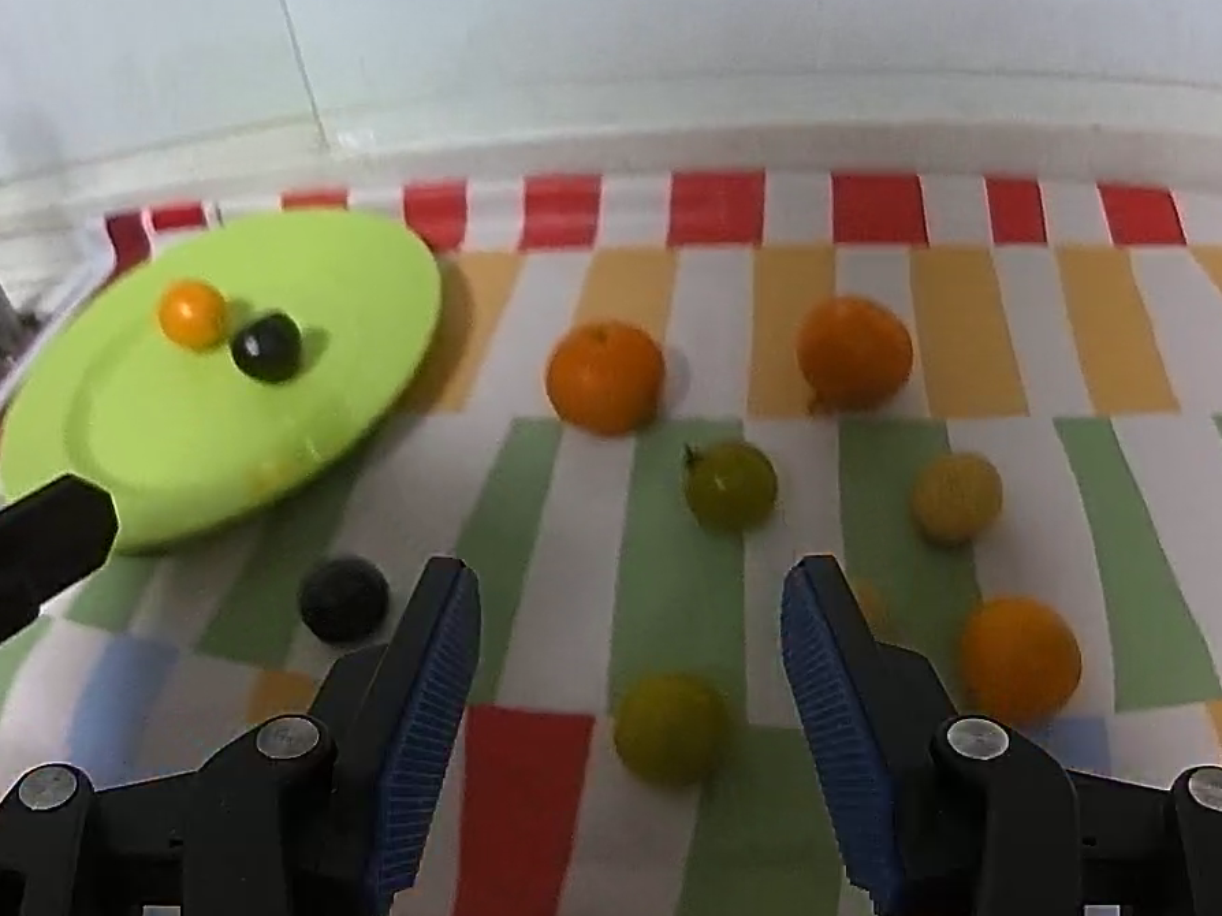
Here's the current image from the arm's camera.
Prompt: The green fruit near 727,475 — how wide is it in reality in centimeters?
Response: Around 2.7 centimeters across.

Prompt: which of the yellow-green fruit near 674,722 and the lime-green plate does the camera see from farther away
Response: That would be the lime-green plate.

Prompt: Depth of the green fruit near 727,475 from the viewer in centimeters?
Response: Close to 24.6 centimeters.

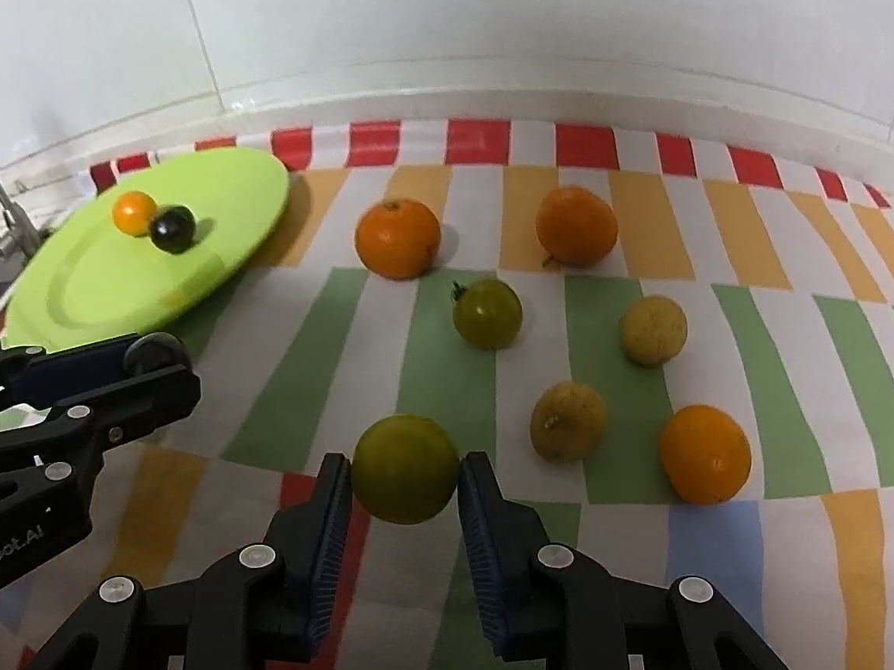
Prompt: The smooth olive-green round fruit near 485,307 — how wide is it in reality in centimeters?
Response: Around 2.7 centimeters across.

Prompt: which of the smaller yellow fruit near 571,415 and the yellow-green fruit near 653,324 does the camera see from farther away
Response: That would be the yellow-green fruit.

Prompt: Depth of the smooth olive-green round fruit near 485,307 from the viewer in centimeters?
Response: Close to 18.3 centimeters.

